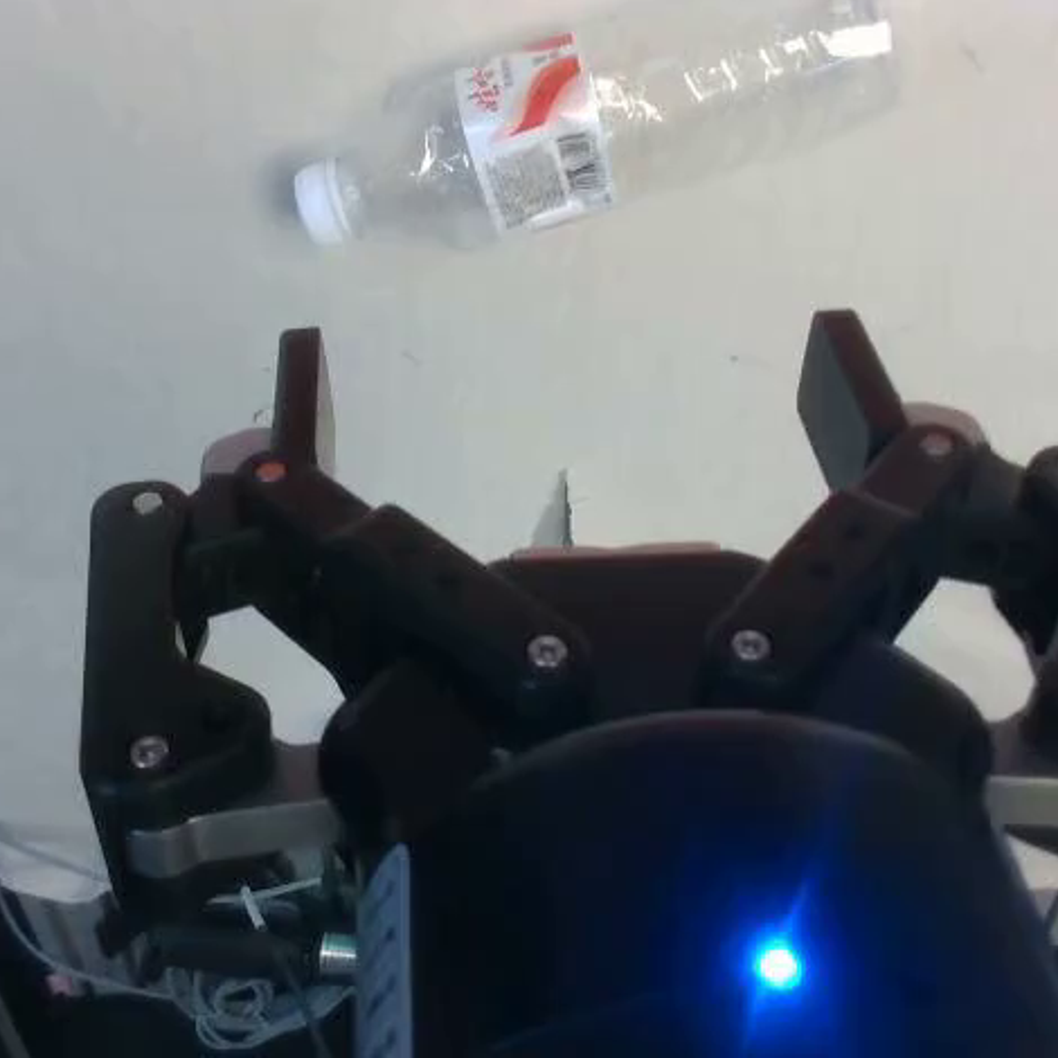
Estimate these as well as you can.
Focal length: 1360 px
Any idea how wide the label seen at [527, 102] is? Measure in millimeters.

Maybe 46mm.

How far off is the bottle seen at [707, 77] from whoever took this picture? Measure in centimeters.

Its depth is about 48.7cm.

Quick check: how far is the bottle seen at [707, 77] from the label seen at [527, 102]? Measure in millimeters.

Estimated: 64mm.

